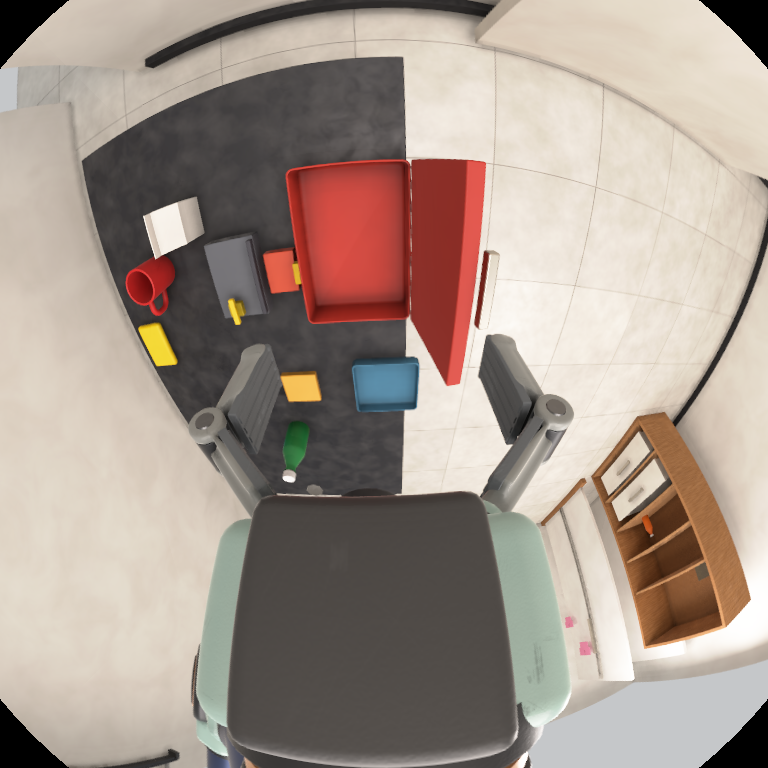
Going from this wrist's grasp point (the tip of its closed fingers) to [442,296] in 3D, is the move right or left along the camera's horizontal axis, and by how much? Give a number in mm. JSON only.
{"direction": "right", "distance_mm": 64}

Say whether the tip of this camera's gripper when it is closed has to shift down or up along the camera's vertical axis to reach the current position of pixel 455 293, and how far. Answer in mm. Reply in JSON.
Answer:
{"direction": "up", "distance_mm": 74}

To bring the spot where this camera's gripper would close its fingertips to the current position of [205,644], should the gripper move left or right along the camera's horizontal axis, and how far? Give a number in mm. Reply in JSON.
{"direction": "left", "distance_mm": 30}

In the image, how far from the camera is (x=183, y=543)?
1.555 meters

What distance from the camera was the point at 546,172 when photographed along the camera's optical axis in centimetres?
86.0

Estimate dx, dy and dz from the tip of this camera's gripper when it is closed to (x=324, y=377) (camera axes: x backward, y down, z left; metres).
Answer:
(-0.477, -0.002, 0.121)

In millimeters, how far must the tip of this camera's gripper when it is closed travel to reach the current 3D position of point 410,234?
302

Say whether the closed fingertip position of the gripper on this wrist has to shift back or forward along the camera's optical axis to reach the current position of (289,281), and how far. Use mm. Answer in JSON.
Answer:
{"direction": "forward", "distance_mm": 307}

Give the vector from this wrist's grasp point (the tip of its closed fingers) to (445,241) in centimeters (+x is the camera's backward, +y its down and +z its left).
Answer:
(-12.8, -12.7, -6.2)

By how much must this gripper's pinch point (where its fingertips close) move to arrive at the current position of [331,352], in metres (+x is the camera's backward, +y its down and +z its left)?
(-0.435, -0.049, 0.099)

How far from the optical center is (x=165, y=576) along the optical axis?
4.164ft

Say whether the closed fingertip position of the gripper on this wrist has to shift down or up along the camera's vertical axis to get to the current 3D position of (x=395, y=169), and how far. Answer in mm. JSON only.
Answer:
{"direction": "up", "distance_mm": 294}

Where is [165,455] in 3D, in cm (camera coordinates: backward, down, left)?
(-155.4, 46.6, 142.5)

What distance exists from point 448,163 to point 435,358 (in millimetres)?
225

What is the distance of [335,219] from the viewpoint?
0.400 meters

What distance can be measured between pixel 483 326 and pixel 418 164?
0.205m

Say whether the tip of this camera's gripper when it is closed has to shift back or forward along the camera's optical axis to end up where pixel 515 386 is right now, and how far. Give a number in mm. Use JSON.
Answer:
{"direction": "back", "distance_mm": 35}

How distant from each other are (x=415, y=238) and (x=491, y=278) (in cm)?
15.2

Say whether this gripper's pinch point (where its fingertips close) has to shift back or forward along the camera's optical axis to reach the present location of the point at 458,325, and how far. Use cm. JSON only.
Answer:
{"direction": "forward", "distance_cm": 15.1}

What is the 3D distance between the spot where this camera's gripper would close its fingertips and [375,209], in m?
0.356
